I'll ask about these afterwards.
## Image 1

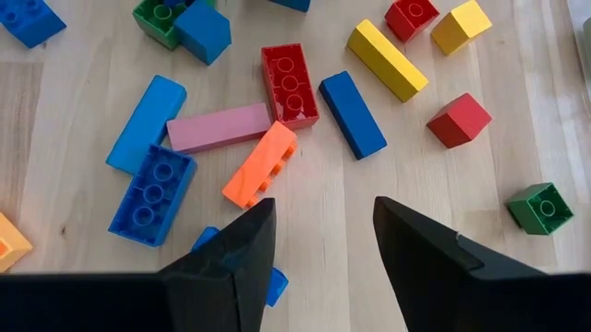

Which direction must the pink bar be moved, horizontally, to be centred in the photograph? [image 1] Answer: right
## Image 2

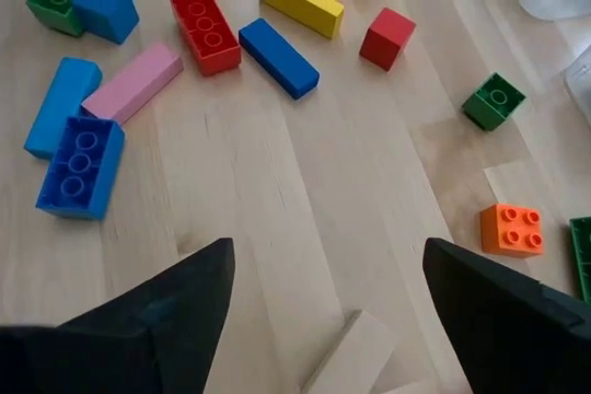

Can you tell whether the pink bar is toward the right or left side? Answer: left
